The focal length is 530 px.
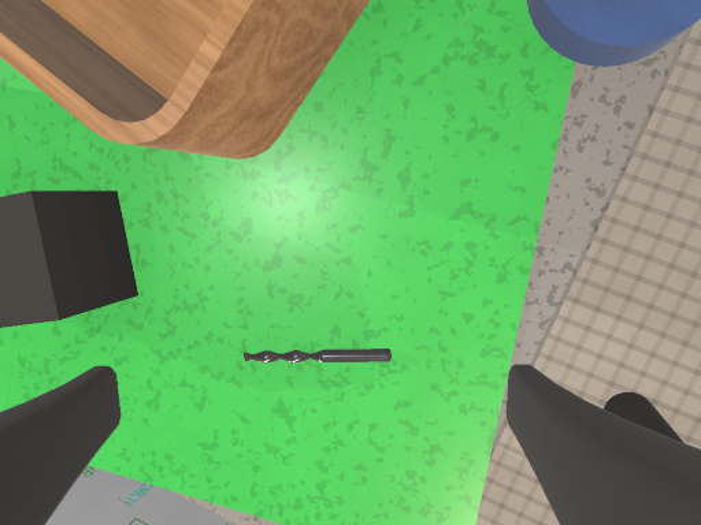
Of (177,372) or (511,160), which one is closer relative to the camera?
(511,160)

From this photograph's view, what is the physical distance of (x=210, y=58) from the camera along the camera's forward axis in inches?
5.24

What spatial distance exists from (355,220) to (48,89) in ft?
0.344

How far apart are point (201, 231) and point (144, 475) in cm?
11.3

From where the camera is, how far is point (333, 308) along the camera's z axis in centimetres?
20.6

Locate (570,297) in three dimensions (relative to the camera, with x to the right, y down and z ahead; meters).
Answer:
(0.409, 0.065, 0.990)

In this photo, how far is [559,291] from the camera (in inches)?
7.37

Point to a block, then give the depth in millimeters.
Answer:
(62, 256), 187 millimeters

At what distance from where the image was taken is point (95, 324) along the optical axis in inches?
9.10

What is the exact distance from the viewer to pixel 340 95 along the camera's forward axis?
19.4 centimetres

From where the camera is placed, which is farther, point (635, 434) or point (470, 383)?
point (470, 383)

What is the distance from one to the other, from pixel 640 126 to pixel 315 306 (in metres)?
0.129

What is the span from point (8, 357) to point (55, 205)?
0.330ft

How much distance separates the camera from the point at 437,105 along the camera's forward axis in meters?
0.187

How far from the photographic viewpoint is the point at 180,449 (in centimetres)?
23.0

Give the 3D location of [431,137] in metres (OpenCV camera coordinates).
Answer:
(0.029, -0.044, 0.189)

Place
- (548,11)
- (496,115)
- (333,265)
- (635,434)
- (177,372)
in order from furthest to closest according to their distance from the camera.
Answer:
(177,372) > (333,265) > (496,115) > (548,11) > (635,434)

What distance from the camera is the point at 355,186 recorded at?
0.648 ft
